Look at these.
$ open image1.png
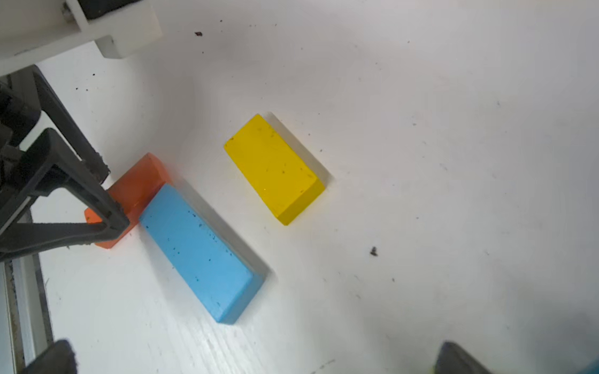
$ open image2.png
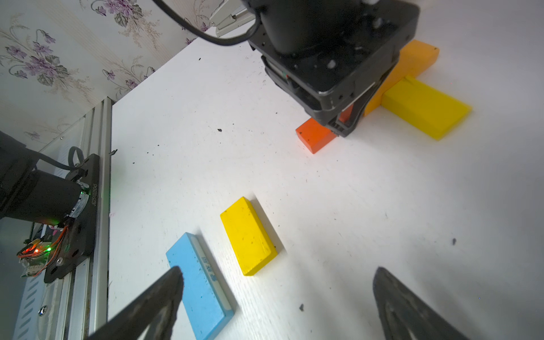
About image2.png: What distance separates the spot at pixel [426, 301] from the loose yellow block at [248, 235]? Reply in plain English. Straight-line distance, the spot at pixel [426, 301] to the loose yellow block at [248, 235]: 131 mm.
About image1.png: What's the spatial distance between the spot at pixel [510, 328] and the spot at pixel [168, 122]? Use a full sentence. The real-world distance between the spot at pixel [510, 328] and the spot at pixel [168, 122] is approximately 226 mm.
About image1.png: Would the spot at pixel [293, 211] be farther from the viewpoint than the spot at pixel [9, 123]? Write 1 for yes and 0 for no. 1
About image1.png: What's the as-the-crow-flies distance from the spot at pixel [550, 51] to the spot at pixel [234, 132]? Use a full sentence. The estimated distance from the spot at pixel [234, 132] to the spot at pixel [550, 51] is 174 mm.
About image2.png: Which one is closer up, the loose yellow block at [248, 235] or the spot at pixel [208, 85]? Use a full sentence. Comparing the loose yellow block at [248, 235] with the spot at pixel [208, 85], the nearer to the camera is the loose yellow block at [248, 235].
